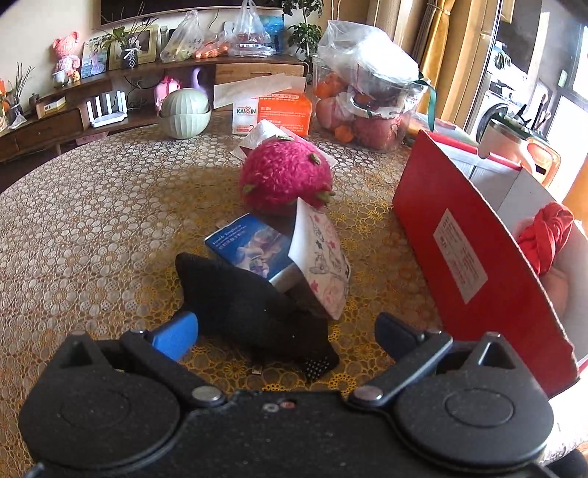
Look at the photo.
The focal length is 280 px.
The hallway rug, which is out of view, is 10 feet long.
In this picture, how far from the camera is the patterned pouch at column 327, row 257?
=> 0.224 m
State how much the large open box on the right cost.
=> I can't tell what the box cost from this photo.
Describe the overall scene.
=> A gripper reaches over a table with a patterned covering, where a black cloth-like item and several other objects are piled together. A large open box stands on the right, and a clear container covered with plastic sits further back. Behind the table is a wooden shelf holding plants, bags and ornaments.
Let me know the depth of the red box at column 463, row 257.
=> 0.192 m
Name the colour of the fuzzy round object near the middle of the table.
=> The fuzzy round object is bright pink.
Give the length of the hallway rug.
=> The hallway rug is 10 feet long.
How far apart, point to point, are the patterned pouch at column 327, row 257 and the red box at column 463, row 257?
=> 0.116 m
